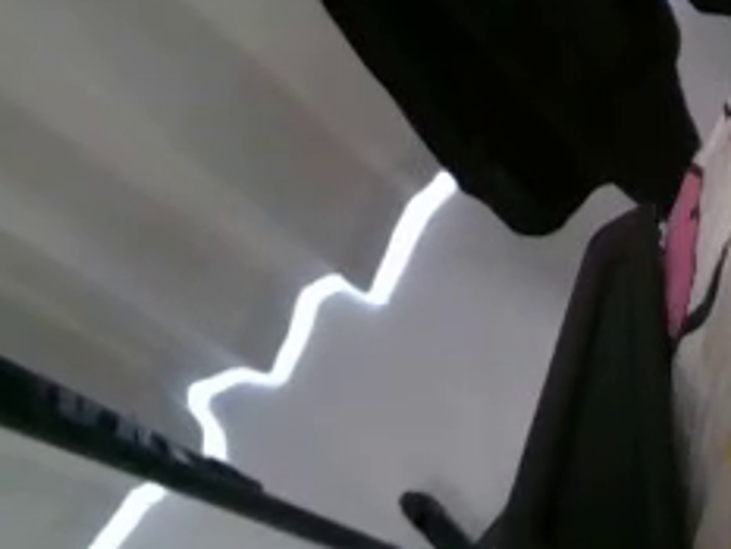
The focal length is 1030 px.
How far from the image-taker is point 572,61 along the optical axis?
0.728 m

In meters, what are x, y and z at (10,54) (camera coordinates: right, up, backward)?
(-0.344, 0.220, -1.109)

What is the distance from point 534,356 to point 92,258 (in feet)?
1.797

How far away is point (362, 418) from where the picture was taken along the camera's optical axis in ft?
4.604

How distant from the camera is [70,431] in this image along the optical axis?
75.0cm

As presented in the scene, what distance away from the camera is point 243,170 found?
51.72 inches

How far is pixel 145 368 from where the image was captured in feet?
4.590

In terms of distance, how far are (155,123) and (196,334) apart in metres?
0.313

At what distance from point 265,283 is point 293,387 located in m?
0.159

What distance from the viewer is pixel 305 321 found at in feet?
4.872

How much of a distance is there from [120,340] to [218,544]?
301 mm

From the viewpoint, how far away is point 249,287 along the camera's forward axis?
1.418 meters

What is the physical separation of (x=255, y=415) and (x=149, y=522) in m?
0.200

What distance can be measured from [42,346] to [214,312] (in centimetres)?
21.3

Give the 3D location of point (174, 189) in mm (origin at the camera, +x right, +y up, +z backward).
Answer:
(-217, 100, -1287)

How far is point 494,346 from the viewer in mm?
1351

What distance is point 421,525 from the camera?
4.173 ft

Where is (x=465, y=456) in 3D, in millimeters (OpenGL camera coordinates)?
(134, -235, -1304)
